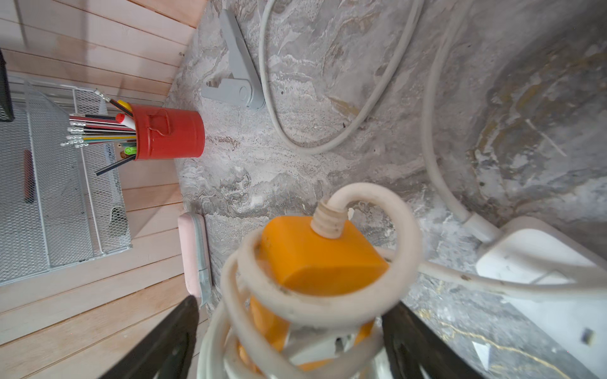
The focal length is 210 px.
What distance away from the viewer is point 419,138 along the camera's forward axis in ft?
0.546

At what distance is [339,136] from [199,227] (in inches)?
14.88

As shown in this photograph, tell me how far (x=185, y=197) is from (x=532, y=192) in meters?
0.599

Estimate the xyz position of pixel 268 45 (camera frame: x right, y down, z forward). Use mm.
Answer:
(-29, -169, 271)

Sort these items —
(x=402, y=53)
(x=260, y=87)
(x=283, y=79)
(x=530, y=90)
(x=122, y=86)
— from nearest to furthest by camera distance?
(x=530, y=90)
(x=402, y=53)
(x=283, y=79)
(x=260, y=87)
(x=122, y=86)

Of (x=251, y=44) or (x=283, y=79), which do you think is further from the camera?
(x=251, y=44)

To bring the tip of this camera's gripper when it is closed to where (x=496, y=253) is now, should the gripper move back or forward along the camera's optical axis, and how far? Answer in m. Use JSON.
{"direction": "forward", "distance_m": 0.039}

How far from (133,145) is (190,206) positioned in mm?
197

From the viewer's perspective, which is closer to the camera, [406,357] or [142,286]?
[406,357]

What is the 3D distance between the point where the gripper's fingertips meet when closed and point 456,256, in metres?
0.139

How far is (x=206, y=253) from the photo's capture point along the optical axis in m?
0.474

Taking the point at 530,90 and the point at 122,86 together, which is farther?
the point at 122,86

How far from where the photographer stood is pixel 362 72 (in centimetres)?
19.1

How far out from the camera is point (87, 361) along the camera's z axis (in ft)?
1.436

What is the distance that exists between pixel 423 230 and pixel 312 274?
5.55 inches

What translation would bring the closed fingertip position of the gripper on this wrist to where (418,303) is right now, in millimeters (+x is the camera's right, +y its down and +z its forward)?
(109, 43, 87)

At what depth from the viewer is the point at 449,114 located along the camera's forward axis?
15.1 centimetres

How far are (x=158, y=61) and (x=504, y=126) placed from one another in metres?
0.596

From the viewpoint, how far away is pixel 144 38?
0.417m

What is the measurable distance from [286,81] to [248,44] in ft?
0.318

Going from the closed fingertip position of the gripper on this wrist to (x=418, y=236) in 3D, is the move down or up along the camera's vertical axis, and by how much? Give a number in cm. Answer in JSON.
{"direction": "up", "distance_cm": 3.5}

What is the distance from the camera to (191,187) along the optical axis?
0.515 m

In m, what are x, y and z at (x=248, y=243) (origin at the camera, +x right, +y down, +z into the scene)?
(-0.018, 0.022, 0.089)

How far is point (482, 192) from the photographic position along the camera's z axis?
144mm

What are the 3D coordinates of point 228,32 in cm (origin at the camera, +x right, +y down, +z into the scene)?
(-8.8, -20.4, 29.9)

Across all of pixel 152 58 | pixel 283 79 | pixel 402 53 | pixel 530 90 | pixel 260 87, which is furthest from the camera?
pixel 152 58

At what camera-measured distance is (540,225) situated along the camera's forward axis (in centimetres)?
12.3
